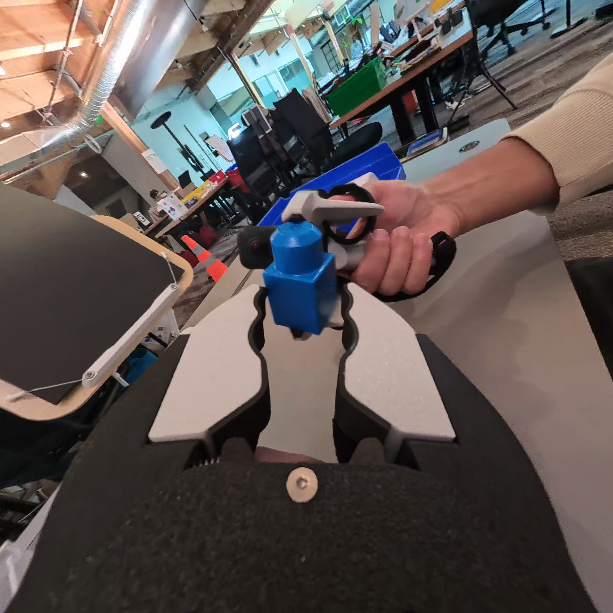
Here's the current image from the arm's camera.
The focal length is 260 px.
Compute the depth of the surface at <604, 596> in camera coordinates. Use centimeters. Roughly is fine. 12 centimetres, roughly.
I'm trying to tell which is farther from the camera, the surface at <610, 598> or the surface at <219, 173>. The surface at <219, 173> is more distant.
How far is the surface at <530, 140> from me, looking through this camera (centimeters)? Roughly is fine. It's roughly 23 centimetres from the lens.
